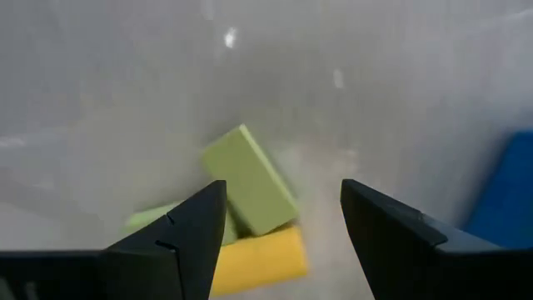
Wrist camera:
In gripper-forward terms, how far away is the yellow block seen at (259,257) from the tips (cm)? Roughly is fine. Just the number. 3
What planar move lines the claw up with the yellow block seen at (259,257), no forward motion (cm)? Roughly is fine. 1 left / 6 down
